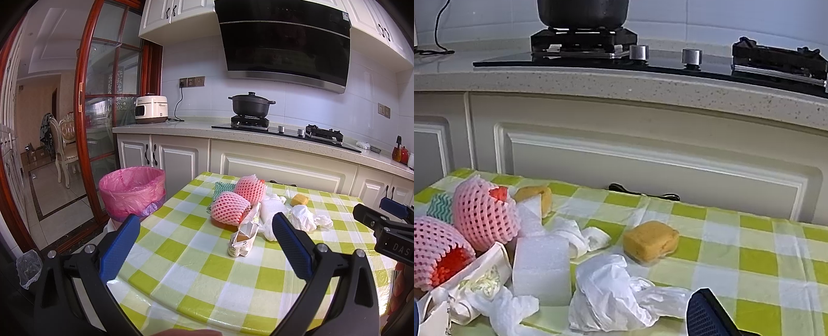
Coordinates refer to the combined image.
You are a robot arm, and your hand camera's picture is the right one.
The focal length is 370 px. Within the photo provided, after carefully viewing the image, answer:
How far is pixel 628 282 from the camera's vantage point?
0.343 meters

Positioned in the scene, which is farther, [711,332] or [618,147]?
[618,147]

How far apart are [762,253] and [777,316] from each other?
129mm

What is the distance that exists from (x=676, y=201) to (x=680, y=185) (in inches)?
1.26

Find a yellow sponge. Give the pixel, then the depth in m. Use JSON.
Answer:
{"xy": [649, 242], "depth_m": 0.453}

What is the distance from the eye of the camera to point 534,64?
0.719m

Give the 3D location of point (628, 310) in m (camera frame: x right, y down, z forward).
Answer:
(0.010, 0.130, 0.330)

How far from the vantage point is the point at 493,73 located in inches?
25.30

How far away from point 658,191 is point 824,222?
0.308 m

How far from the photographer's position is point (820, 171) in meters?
0.561

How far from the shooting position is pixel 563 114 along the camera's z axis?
0.663 metres

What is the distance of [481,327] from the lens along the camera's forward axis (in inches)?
13.36

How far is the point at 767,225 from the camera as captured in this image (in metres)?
0.565

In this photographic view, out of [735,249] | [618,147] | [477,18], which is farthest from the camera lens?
[477,18]

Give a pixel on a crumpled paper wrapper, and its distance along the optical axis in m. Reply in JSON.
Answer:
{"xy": [436, 332], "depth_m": 0.278}

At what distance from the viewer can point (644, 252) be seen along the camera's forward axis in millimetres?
445

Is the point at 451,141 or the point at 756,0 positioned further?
the point at 756,0

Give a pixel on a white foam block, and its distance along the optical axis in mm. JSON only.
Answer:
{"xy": [542, 268], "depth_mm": 369}

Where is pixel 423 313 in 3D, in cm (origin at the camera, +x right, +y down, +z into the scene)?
(-16.6, 12.5, 27.2)

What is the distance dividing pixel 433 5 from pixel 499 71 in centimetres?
96.7
